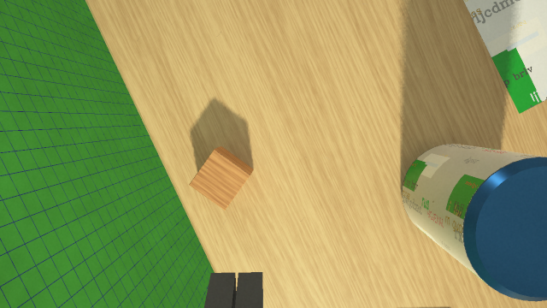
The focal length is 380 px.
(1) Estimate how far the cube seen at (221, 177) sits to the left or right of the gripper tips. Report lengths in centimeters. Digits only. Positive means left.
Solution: +2.1
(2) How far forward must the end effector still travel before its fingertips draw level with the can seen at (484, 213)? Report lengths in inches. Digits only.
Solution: 2.2
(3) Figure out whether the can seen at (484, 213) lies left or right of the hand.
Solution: right
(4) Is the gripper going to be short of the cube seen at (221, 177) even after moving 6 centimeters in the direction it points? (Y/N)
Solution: Y
